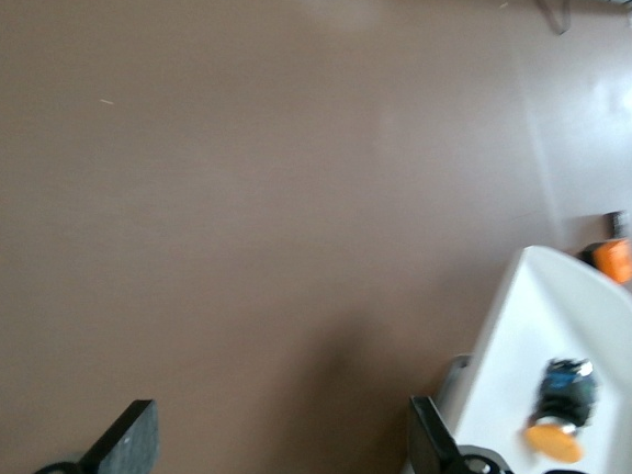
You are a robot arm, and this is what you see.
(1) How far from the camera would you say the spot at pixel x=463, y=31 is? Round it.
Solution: 29 inches
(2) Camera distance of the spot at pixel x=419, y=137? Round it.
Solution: 25 inches
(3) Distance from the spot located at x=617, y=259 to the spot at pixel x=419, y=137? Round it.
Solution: 19 inches
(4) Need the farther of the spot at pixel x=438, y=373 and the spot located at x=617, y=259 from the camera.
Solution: the spot located at x=617, y=259
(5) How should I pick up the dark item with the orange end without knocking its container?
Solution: Grip its sides and lift straight up
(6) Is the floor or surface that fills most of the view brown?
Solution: Yes, it's brown
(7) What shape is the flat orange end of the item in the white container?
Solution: Rounded, like a disc
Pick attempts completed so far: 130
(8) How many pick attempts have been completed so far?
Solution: 130 pick attempts
